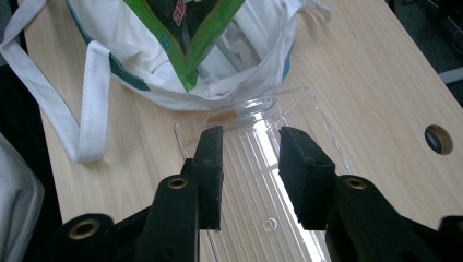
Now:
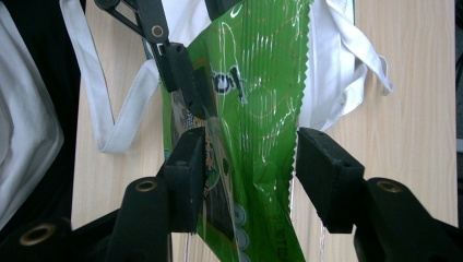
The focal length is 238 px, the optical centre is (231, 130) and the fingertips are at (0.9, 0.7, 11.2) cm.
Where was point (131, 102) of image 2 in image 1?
[90, 90]
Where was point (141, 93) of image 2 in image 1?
[97, 79]
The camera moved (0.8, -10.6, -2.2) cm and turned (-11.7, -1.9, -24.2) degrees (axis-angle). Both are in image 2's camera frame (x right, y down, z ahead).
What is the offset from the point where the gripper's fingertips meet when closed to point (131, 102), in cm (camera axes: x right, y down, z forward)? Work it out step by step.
In image 1: (90, 90)
Lens distortion: small
With the camera's turn undone = (90, 90) rotated by (11.7, 1.9, 24.2) degrees = (130, -18)
Shift in y = -18 - 102 = -120 px
Pixels from centre = -18 - 130 = -148 px
Depth = (focal length * move down - pixels from centre * move ahead) / shift = (238 * (-10.6) - (-148) * (-2.2)) / (-120) = (-2522.8 - 325.6) / (-120) = -2848.4 / (-120) = 23.7 cm
Right of the camera = (x - centre x) * depth / focal length = (131 - 231) * 23.7 / 238 = -10.0 cm
Down from the camera = (y - centre y) * depth / focal length = (102 - 130) * 23.7 / 238 = -2.8 cm
Offset = (right, down, depth) - fingertips = (-10.0, -2.8, 23.7) - (0.9, 0.7, 11.2) = (-10.9, -3.5, 12.5) cm
Between the fingers? no
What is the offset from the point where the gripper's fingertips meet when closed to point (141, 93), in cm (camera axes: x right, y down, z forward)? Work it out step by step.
In image 1: (97, 79)
Lens distortion: small
With the camera's turn undone = (97, 79) rotated by (11.7, 1.9, 24.2) degrees = (141, -27)
Shift in y = -27 - 93 = -120 px
Pixels from centre = -27 - 130 = -157 px
Depth = (focal length * move down - pixels from centre * move ahead) / shift = (238 * (-10.6) - (-157) * (-2.2)) / (-120) = (-2522.8 - 345.4) / (-120) = -2868.2 / (-120) = 23.9 cm
Right of the camera = (x - centre x) * depth / focal length = (141 - 231) * 23.9 / 238 = -9.0 cm
Down from the camera = (y - centre y) * depth / focal length = (93 - 130) * 23.9 / 238 = -3.7 cm
Offset = (right, down, depth) - fingertips = (-9.0, -3.7, 23.9) - (0.9, 0.7, 11.2) = (-9.9, -4.4, 12.7) cm
Between the fingers? no
